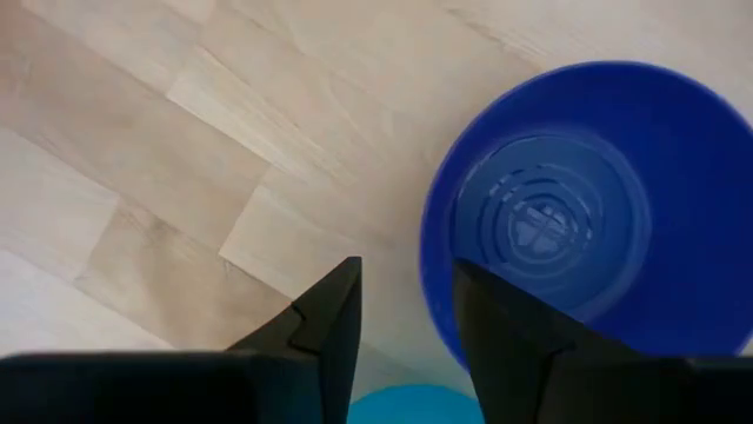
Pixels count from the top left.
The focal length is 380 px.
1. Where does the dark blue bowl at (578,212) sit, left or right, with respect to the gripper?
Relative to my fingers, the dark blue bowl at (578,212) is on my right.
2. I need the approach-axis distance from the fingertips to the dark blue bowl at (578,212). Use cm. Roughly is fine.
The remaining forward travel before the fingers are even with the dark blue bowl at (578,212) is 5 cm.
